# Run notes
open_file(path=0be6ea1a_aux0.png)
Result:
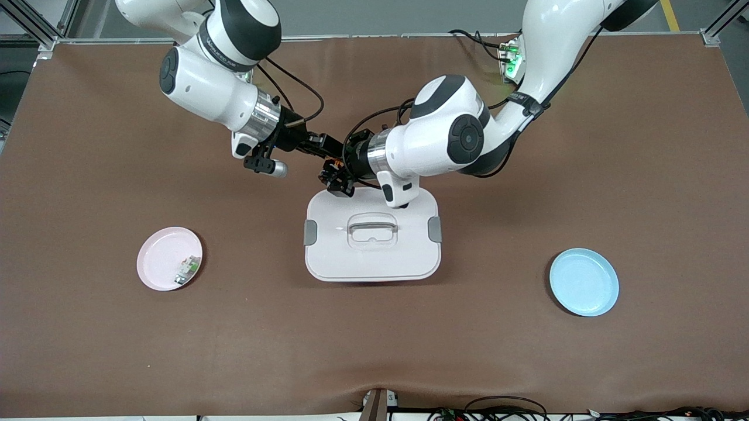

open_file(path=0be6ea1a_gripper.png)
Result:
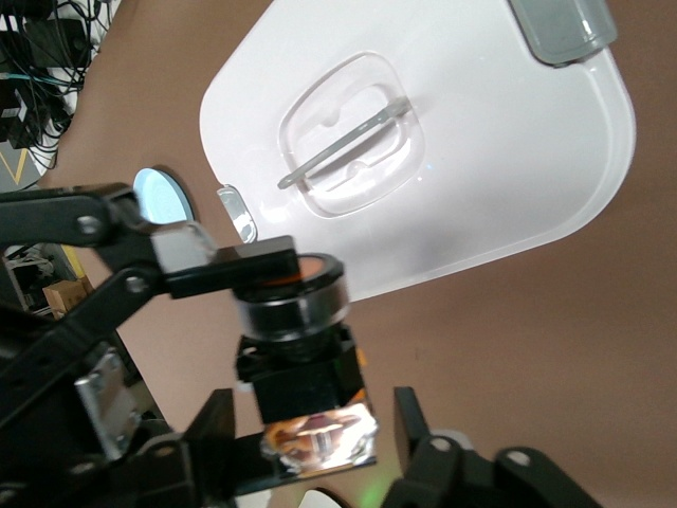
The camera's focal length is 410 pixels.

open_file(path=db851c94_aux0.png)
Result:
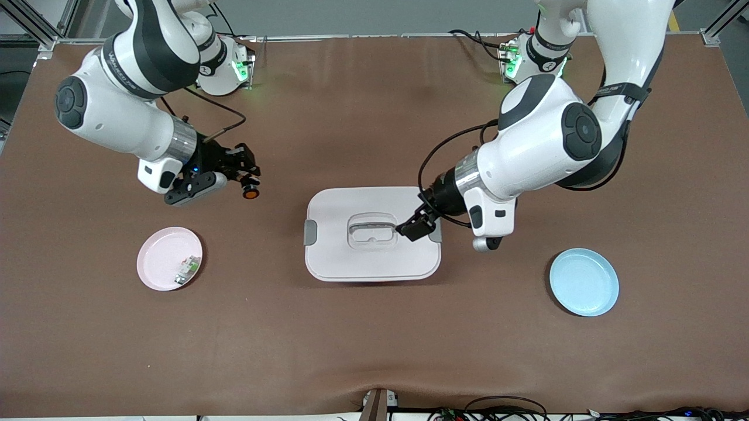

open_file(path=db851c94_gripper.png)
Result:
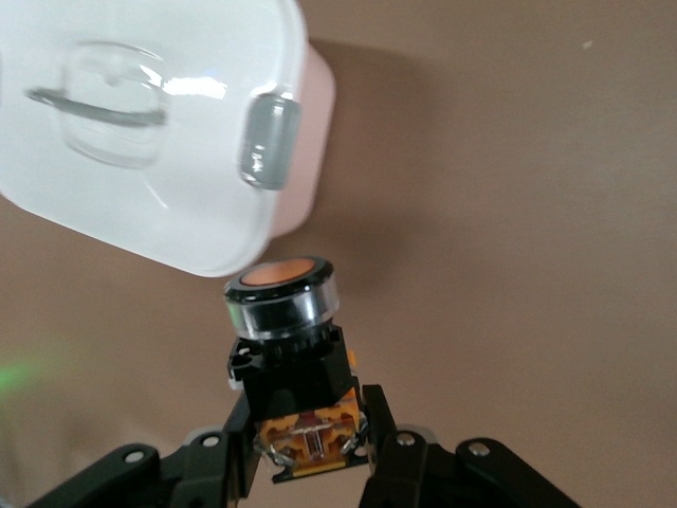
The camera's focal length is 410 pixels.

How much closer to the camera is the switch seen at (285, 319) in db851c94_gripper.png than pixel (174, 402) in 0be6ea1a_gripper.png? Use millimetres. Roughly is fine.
1054
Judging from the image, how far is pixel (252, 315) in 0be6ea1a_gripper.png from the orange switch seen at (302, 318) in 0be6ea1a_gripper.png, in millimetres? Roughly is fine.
21
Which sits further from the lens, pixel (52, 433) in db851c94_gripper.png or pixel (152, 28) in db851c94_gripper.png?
pixel (52, 433) in db851c94_gripper.png
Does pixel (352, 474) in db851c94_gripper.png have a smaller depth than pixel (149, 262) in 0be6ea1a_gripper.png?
no
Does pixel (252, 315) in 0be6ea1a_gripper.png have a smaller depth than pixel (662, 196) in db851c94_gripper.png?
yes
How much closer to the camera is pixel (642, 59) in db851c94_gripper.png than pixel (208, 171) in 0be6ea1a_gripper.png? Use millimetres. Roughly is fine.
345
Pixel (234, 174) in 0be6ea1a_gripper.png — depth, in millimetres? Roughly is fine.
396
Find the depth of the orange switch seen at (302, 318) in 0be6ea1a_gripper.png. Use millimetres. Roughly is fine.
160
